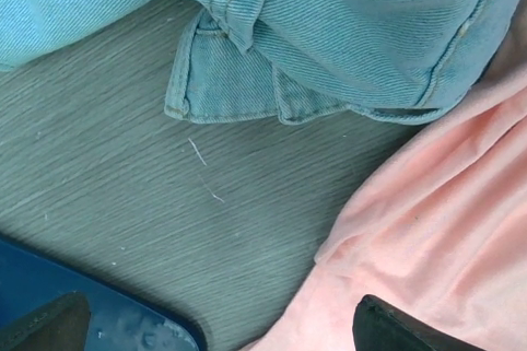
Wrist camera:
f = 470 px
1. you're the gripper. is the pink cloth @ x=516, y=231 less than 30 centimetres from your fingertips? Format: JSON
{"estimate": true}
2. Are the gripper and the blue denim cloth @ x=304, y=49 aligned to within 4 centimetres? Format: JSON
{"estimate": false}
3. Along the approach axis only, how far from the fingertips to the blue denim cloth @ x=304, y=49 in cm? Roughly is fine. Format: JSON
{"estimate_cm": 8}
